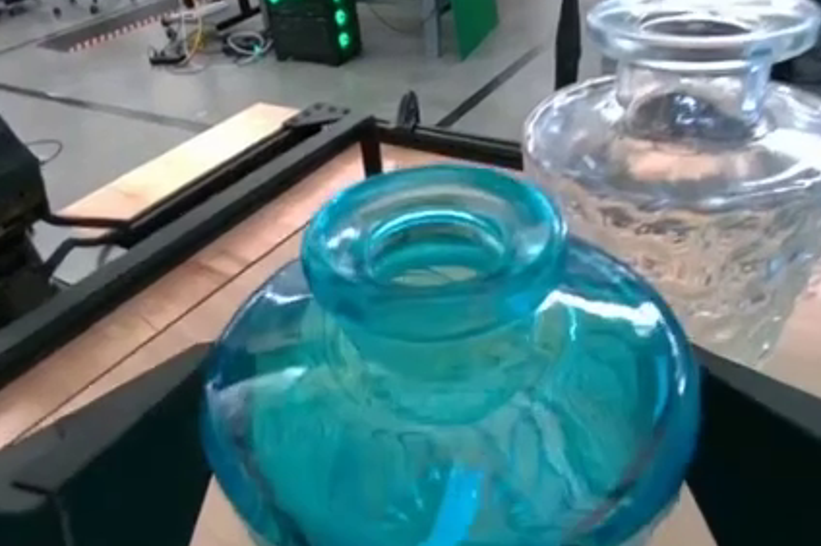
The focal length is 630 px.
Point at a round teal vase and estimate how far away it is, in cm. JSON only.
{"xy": [448, 386], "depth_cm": 7.6}
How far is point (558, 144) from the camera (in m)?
0.146
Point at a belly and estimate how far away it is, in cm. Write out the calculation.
Pixel: (235, 432)
Edge pixels: (204, 390), (699, 390)
Span in pixels = 699 - 204 = 495 px
True span ≈ 6.7 cm
Depth = focal length · true span / span in pixels = 630 · 6.7 / 495 = 8.5 cm
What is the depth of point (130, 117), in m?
3.098
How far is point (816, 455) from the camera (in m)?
0.066
